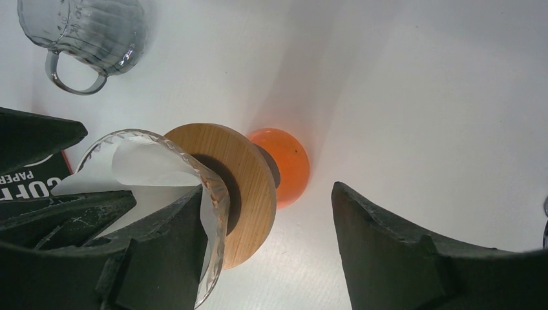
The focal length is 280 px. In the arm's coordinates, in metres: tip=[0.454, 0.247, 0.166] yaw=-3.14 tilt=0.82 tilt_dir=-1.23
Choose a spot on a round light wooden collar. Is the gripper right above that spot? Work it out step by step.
Round light wooden collar: pixel (210, 141)
Where the gripper would land: (324, 153)
Gap right in the image ~ -0.048 m
Gap up in the image ~ 0.021 m
Image right, in the arm's axes = (cos(yaw), sin(yaw)) = (cos(-3.14), sin(-3.14)) = (-1.000, -0.002)
Image up, in the arm's axes = (-sin(yaw), cos(yaw)) = (0.002, -1.000)
Move = gap right * image right + gap up * image up = -0.048 * (-1.000, -0.002) + 0.021 * (0.002, -1.000) = (0.048, -0.021) m
Target = tip + move = (0.454, 0.247) + (0.048, -0.021) = (0.502, 0.226) m
Distance to move = sqrt(0.048**2 + (-0.021)**2) = 0.052 m
Lined up (within 0.02 m)? 0.052 >= 0.02, so no
